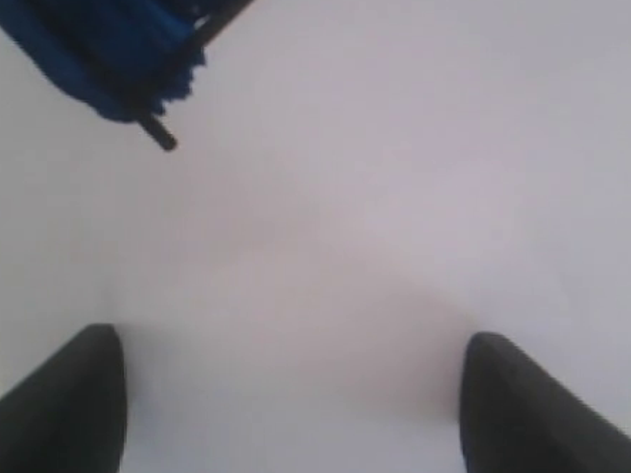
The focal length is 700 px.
What's the camera's distance to pixel [388, 84]?
0.127 meters

How far does the camera sit from pixel [399, 0]?
0.124 meters

Taking depth into account, what's the distance between pixel [388, 84] and pixel [399, 0]?
0.014 meters

Determine the distance from pixel [108, 388] to pixel [204, 220].
0.036 meters

Now find how far pixel [499, 174] is from pixel [324, 267].
0.037 meters

Nearer to camera: pixel [324, 267], or pixel [108, 388]?
pixel [108, 388]

